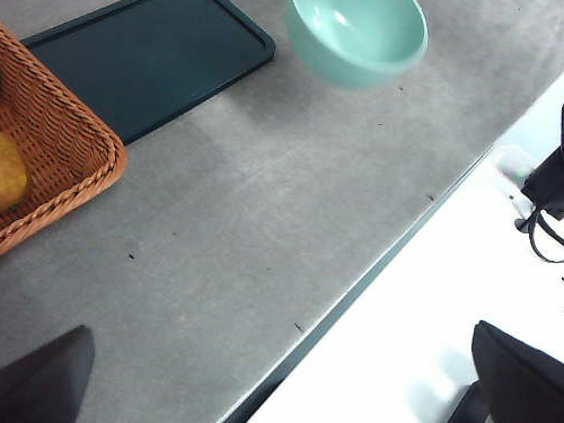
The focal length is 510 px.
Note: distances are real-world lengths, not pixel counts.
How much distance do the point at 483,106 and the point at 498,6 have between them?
230mm

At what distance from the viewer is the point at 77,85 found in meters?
0.523

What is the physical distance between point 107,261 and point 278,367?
0.559 ft

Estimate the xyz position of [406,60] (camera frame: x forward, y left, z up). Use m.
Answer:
(0.453, -0.110, 0.133)

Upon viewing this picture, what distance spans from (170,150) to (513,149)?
40.6 cm

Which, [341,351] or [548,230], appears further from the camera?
[548,230]

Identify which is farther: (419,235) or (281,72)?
(281,72)

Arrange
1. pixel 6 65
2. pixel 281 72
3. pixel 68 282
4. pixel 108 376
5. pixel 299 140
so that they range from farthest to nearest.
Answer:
pixel 281 72 > pixel 299 140 > pixel 6 65 > pixel 68 282 > pixel 108 376

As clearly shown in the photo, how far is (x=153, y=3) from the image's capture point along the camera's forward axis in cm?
60.8

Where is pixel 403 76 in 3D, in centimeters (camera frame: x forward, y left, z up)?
(65.1, -15.4, 17.2)

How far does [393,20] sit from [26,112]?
1.153 ft

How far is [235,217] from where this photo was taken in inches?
19.23

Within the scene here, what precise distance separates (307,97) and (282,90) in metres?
0.030

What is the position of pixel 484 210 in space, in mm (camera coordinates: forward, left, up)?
(560, -221, 1)

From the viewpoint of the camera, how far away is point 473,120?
637 mm

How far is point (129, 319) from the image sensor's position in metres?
0.417

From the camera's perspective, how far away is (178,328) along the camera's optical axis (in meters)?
0.422

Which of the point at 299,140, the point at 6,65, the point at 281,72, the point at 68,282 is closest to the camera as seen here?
the point at 68,282

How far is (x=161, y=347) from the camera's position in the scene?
1.349ft

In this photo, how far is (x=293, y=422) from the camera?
0.405 metres

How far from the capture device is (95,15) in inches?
22.59

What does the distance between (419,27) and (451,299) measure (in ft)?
0.849

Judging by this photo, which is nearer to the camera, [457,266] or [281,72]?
[457,266]
